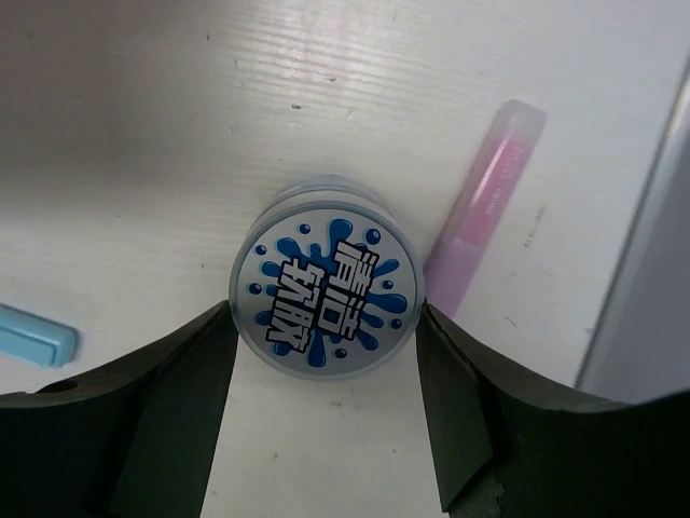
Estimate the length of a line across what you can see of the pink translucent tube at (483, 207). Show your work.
Physical size ≈ 2.4 cm
Edges: (458, 196), (501, 216)
Size in the image = √((501 − 458)² + (216 − 196)²) = 47 px
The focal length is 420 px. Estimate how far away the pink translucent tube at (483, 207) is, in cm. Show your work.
Depth = focal length × physical size ÷ size in the image = 420 × 2.4 ÷ 47 = 21.4 cm
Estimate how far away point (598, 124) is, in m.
0.219
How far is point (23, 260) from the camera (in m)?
0.228
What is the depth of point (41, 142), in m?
0.210
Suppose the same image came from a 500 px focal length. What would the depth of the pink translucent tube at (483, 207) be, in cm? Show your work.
Depth = focal length × physical size ÷ size in the image = 500 × 2.4 ÷ 47 = 25.5 cm
